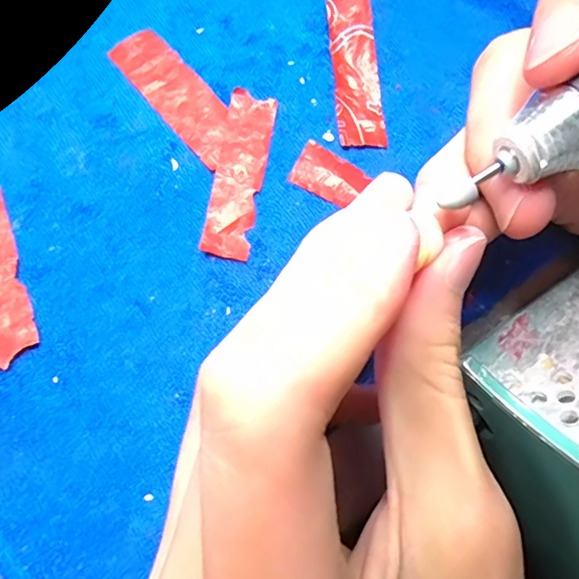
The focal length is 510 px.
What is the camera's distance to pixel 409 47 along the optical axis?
18.6cm

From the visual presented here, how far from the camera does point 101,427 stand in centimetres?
14.6

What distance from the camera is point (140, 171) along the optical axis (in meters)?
0.167

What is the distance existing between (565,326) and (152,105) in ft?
0.496

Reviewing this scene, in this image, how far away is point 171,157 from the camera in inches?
6.65

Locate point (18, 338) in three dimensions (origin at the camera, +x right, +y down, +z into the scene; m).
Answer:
(-0.079, 0.014, 0.148)

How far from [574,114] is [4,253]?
0.155 metres

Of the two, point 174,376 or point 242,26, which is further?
point 242,26

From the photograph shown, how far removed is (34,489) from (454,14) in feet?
0.700

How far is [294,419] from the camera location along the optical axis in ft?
0.220

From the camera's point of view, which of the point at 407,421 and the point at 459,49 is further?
the point at 459,49

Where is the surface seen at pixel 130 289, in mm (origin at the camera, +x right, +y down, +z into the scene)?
(-49, 0, 157)

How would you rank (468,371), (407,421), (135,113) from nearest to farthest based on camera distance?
1. (407,421)
2. (468,371)
3. (135,113)

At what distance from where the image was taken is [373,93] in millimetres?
178

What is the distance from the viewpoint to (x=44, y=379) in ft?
0.485

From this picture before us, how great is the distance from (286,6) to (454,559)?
185 mm

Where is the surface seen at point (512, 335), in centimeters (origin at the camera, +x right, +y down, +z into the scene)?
(6.7, 1.4, 15.3)

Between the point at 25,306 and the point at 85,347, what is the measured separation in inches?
0.85

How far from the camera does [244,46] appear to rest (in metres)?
0.183

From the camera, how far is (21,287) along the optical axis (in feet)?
0.504

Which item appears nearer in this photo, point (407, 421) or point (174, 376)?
point (407, 421)

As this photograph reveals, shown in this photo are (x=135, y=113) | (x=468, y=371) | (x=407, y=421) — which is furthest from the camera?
(x=135, y=113)
